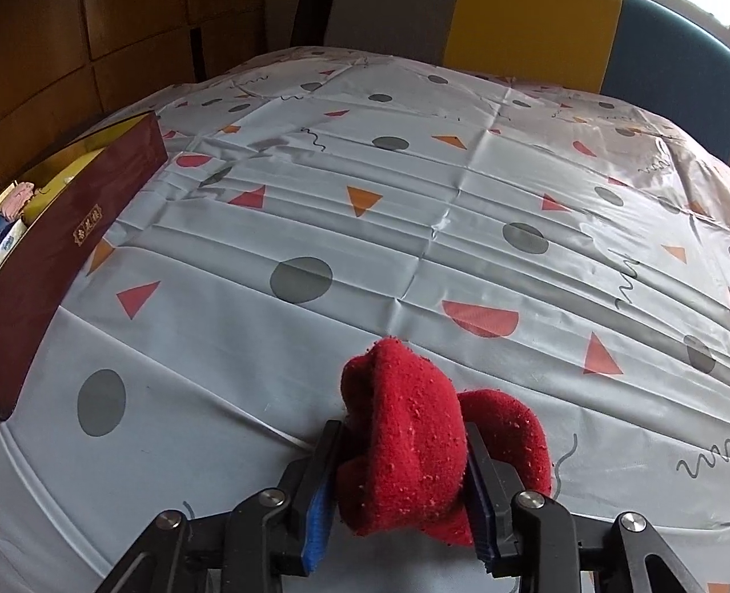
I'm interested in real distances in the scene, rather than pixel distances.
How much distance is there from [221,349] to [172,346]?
1.03 inches

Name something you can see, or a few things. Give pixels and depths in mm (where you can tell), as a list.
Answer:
- red fuzzy cloth (408, 445): 80 mm
- maroon outer wall (59, 250)

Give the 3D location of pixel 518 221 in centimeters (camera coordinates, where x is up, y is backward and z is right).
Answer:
(5.1, -21.1, 9.9)

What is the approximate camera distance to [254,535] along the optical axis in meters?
0.060

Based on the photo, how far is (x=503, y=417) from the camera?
0.104 m

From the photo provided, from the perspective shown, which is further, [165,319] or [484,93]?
[484,93]

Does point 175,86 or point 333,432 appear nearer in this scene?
point 333,432

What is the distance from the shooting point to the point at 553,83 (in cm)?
60.4

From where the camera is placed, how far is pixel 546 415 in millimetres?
125

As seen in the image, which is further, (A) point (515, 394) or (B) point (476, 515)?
(A) point (515, 394)

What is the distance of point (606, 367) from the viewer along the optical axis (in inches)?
5.50

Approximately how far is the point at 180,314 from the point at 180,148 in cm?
22.9

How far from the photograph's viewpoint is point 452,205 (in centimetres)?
21.8

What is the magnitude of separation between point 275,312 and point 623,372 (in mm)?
172

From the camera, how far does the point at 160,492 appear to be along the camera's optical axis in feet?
0.327

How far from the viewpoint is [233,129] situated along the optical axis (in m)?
0.313

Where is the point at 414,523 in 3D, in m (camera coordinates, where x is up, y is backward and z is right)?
(-0.058, -0.076, 0.012)

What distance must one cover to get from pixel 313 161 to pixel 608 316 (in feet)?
0.739
